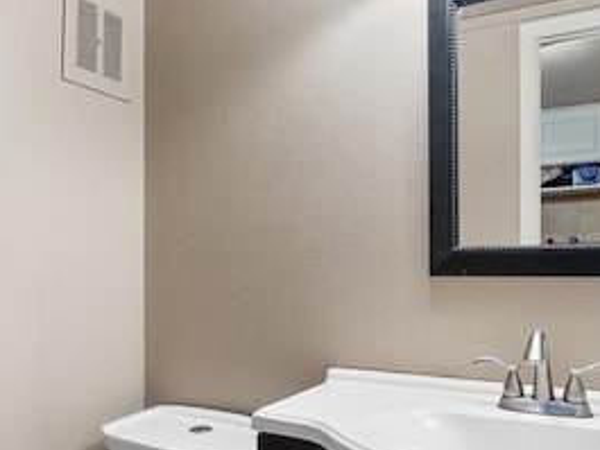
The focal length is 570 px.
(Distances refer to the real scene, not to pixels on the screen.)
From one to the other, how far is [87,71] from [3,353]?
77cm

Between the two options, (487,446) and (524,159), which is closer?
(487,446)

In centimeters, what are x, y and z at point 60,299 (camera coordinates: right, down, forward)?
(-62, 20, 145)

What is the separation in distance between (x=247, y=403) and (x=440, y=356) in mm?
548

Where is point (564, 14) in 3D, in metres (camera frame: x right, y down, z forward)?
(0.53, -0.41, 1.18)

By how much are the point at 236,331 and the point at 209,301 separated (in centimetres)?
12

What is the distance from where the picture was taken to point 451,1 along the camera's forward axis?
4.19 ft

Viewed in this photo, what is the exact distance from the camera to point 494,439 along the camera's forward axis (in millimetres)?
991

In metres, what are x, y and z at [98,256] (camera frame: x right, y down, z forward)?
(-0.56, 0.10, 1.57)

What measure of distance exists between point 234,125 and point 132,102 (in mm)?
358

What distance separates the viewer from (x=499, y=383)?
1.16 metres

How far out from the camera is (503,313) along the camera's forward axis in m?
1.18

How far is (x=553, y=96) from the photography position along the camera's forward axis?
1174 millimetres

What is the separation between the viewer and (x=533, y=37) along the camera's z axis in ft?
3.97

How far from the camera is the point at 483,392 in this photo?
115 cm

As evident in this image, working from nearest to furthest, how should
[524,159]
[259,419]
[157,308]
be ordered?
[259,419] → [524,159] → [157,308]

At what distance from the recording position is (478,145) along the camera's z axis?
4.05 ft

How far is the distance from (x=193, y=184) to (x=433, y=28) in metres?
0.76

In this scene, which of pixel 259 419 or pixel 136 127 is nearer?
pixel 259 419

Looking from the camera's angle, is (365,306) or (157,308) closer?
(365,306)

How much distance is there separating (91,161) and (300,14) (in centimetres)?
68

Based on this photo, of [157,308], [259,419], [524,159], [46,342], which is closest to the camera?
[259,419]

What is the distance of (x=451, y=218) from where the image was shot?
123 centimetres
